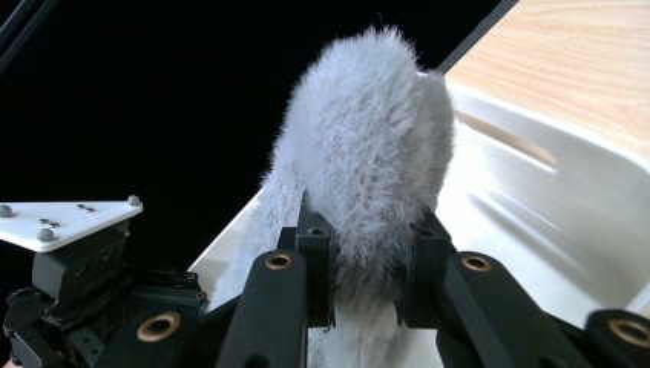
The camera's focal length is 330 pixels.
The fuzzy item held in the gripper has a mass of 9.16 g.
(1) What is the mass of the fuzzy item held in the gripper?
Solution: 9.16 g
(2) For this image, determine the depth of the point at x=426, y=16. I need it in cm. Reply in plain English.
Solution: From where the picture was taken, the point at x=426, y=16 is about 92.9 centimetres away.
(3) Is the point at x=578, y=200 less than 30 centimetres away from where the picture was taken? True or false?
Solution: true
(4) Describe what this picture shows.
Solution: A black gripper holds a fuzzy, pale grey item over a white plastic container, with a light wood-grain surface at the upper right and a dark area at the upper left.
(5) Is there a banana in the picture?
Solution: No, there is no banana in the picture.
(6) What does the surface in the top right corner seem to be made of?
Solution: It seems to be made of light-coloured wood.
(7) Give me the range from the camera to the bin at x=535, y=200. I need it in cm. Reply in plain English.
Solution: The camera is separated from the bin at x=535, y=200 by 21.0 centimetres.
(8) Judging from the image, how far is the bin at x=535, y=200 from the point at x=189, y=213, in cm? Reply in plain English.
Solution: A string stretched from the bin at x=535, y=200 to the point at x=189, y=213 would measure 89.0 centimetres.
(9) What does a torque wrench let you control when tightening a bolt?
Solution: It lets you control how much turning force is applied to the bolt.
